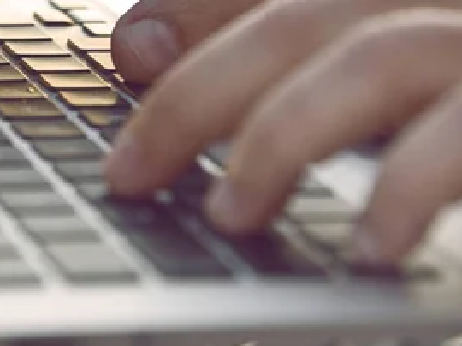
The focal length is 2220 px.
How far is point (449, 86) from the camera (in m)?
0.451
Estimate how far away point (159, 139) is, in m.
0.464
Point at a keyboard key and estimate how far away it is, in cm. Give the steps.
Pixel: (163, 240)
Opposite edges: (106, 201), (223, 276)
Apparent span = √((223 − 106)² + (276 − 201)²) = 139 px
True span ≈ 2.8 cm
Depth = focal length × true span ÷ apparent span = 2220 × 2.8 ÷ 139 = 44.7 cm
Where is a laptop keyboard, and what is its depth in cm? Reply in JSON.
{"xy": [12, 158], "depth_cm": 49.2}
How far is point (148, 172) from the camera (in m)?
0.465
